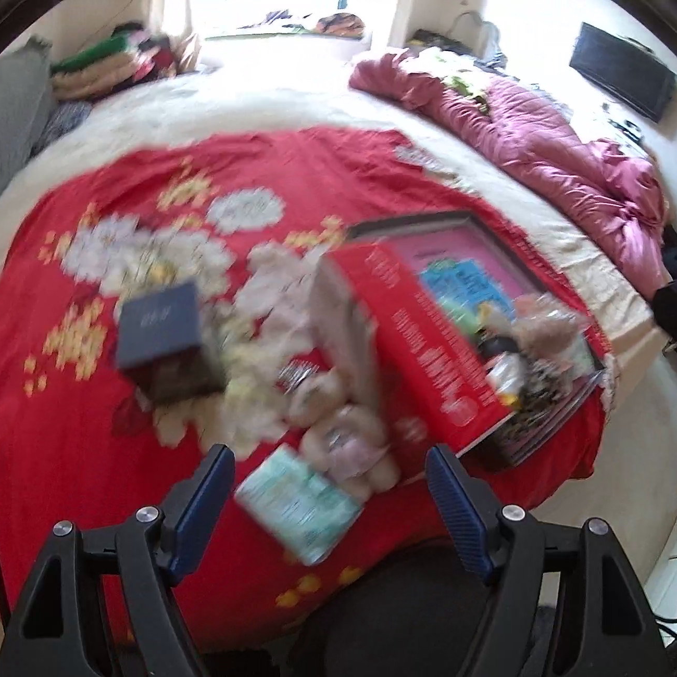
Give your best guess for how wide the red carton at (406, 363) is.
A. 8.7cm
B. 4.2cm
A
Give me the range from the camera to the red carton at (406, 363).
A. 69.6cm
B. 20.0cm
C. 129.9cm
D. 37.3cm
B
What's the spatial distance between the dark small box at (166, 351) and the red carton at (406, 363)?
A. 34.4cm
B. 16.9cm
B
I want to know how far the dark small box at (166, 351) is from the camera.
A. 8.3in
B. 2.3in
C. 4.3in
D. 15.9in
A
